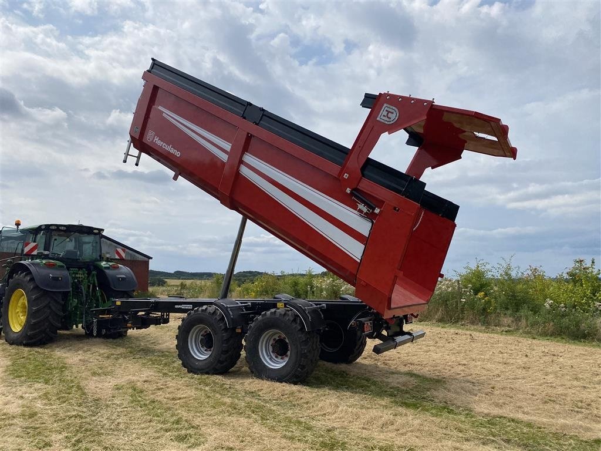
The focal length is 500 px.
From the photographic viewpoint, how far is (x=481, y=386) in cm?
633

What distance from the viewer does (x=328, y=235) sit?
598 cm

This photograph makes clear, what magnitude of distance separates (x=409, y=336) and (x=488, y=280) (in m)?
7.46

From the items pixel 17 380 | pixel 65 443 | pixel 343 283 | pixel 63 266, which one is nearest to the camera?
pixel 65 443

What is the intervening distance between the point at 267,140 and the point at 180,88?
169cm

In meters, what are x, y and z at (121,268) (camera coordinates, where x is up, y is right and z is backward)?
(-0.86, -3.61, -10.05)

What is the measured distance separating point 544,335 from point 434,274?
18.7 ft

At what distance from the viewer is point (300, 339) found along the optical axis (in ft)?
19.1

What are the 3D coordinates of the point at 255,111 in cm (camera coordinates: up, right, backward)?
(149, -59, -649)

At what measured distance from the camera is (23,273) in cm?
877

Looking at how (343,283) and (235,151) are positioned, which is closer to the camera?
(235,151)

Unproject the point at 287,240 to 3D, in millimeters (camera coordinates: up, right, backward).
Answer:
(-197, -174, -6559)

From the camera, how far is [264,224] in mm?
6625

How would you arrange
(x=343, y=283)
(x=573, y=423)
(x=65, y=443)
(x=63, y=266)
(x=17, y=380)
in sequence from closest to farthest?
(x=65, y=443), (x=573, y=423), (x=17, y=380), (x=63, y=266), (x=343, y=283)

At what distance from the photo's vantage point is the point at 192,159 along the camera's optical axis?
6.86 m

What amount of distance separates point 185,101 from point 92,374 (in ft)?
12.7

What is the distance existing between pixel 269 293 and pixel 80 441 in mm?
12222

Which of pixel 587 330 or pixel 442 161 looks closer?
pixel 442 161

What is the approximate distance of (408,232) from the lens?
5.43 m

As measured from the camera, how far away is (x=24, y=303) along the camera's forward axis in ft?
29.3

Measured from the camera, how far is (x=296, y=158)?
6156 millimetres

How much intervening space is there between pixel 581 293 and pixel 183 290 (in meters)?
14.2

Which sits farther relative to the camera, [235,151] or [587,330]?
[587,330]
